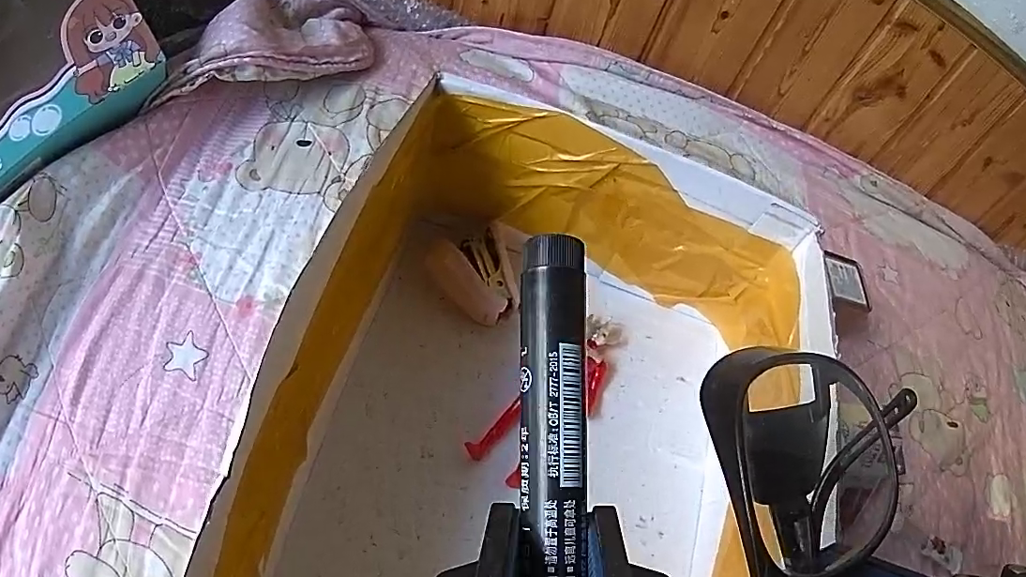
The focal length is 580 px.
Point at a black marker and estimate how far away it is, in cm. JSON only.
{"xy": [553, 301], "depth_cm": 11.8}
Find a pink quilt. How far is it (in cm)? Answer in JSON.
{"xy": [59, 390], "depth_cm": 25.1}
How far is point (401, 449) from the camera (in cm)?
29.7
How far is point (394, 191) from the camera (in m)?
0.28
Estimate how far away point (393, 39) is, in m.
0.45
